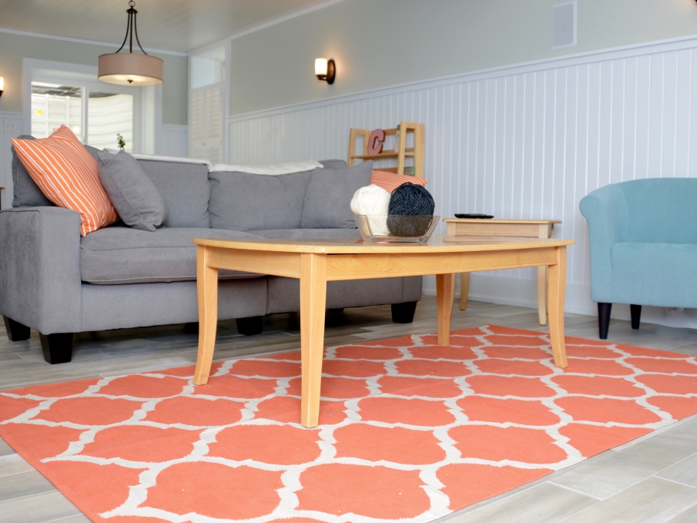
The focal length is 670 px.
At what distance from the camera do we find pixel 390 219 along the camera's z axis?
2114 mm

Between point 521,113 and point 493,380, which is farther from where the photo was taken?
point 521,113

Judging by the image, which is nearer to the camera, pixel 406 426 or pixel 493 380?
pixel 406 426

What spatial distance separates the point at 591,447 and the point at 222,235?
1.89 metres

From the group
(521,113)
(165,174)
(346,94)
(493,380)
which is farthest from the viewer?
(346,94)

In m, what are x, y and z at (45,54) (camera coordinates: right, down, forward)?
(-3.20, -2.20, 7.26)

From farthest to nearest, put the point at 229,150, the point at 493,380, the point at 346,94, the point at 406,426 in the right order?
the point at 229,150, the point at 346,94, the point at 493,380, the point at 406,426

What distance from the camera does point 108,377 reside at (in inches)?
93.8

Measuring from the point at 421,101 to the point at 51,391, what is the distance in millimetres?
3633

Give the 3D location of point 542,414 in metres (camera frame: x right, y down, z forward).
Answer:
(0.57, 0.45, 1.95)

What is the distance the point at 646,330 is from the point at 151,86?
659cm

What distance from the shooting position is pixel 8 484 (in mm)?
1455

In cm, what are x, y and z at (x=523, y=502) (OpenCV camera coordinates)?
(35, 49, 134)

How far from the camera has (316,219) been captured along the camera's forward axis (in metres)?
3.78

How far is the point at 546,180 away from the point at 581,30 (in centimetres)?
93

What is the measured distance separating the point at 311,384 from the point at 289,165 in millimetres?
2376

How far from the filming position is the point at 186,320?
286 cm

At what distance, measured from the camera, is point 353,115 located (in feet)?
18.6

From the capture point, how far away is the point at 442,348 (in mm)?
2915

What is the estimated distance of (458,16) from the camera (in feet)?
15.6

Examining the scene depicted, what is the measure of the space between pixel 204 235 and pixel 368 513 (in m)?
1.86

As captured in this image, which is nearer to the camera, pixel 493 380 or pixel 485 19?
pixel 493 380

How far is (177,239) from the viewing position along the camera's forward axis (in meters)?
2.84
